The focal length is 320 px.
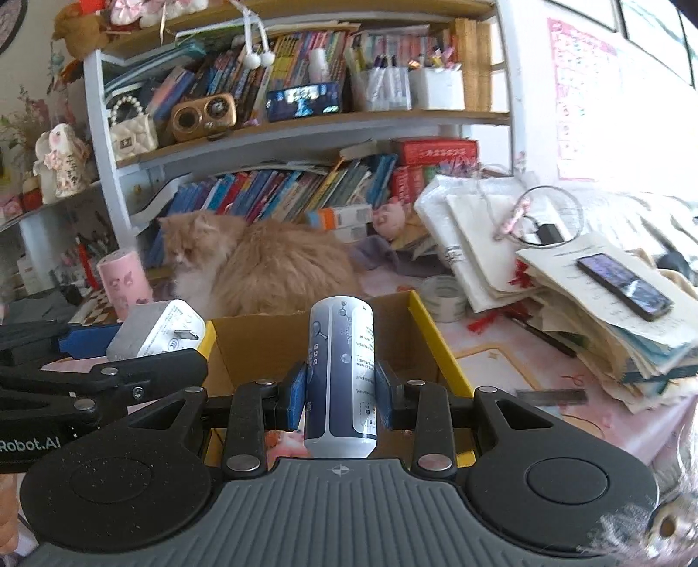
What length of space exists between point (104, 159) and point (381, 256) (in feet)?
2.125

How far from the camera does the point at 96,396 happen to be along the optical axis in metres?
0.083

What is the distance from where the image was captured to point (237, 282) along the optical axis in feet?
1.605

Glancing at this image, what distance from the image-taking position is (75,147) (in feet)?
1.751

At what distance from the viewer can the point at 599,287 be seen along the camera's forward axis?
0.329 m

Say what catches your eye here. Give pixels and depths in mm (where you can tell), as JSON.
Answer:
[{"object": "crowded bookshelf", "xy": [306, 127]}, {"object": "white-and-navy cylindrical bottle", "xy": [343, 375], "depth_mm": 119}, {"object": "open cardboard box", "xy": [261, 347], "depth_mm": 368}, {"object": "fluffy orange cat", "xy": [258, 266], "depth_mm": 496}, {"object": "pink cylindrical container", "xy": [124, 281], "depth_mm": 491}, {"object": "dark phone", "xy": [624, 292]}]

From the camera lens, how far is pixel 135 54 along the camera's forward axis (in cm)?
50.8

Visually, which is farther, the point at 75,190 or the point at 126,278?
the point at 75,190

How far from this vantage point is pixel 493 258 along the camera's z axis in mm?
506

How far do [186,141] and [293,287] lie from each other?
404 mm

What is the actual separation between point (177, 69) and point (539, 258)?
0.787 meters

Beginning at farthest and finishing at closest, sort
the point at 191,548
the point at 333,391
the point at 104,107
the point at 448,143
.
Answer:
the point at 448,143 > the point at 104,107 > the point at 333,391 > the point at 191,548

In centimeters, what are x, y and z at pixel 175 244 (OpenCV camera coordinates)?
(-30.3, -8.7, 55.5)

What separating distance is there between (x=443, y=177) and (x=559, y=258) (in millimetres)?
282

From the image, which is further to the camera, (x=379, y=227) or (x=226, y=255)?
(x=379, y=227)

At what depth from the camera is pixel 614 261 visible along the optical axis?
1.168ft

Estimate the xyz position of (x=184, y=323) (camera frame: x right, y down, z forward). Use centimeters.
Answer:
(-7.7, 1.6, 15.2)

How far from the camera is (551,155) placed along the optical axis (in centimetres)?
94.7
